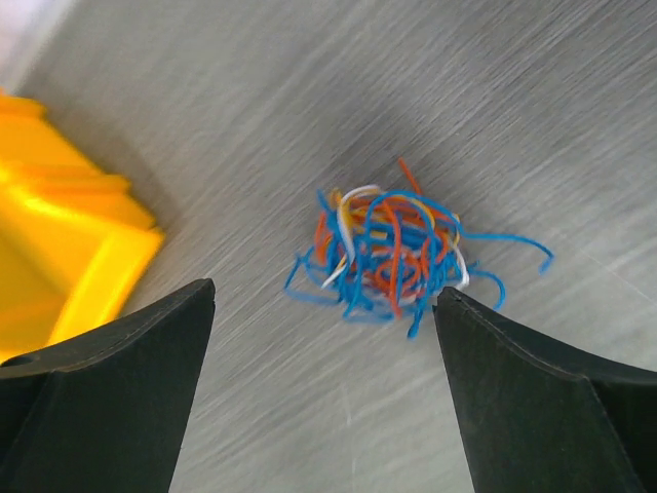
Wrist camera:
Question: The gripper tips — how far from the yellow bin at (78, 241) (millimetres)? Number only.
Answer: 230

